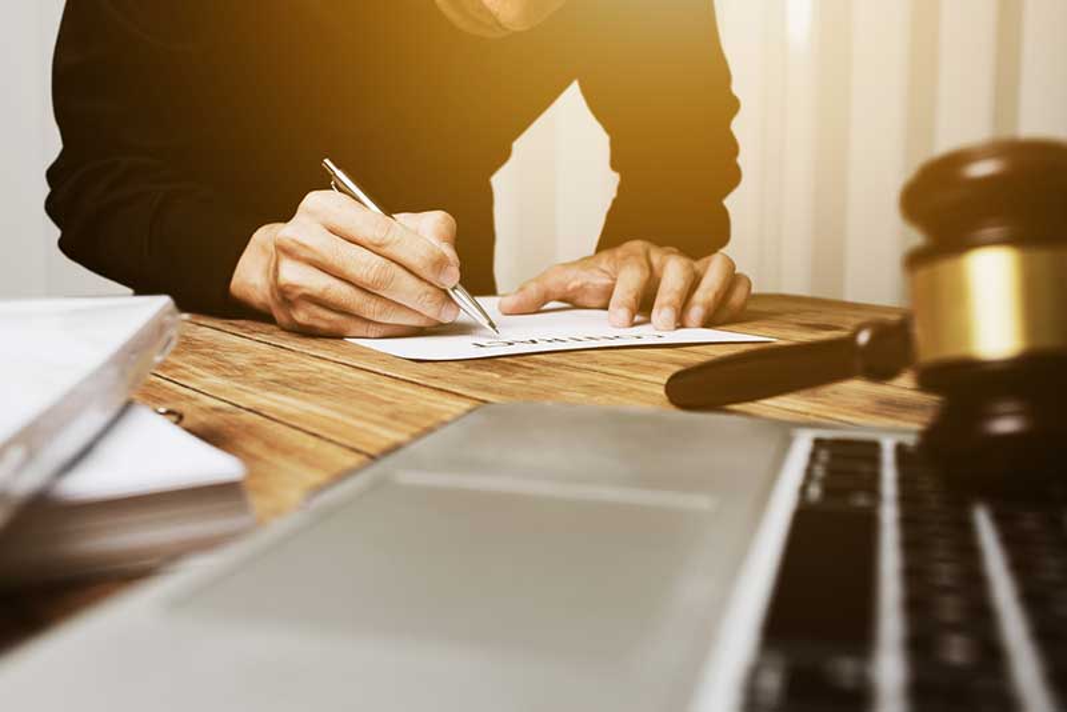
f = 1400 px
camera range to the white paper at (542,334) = 28 inches
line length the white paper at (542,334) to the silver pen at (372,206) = 5 inches
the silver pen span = 5 inches
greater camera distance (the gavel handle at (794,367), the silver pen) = the silver pen
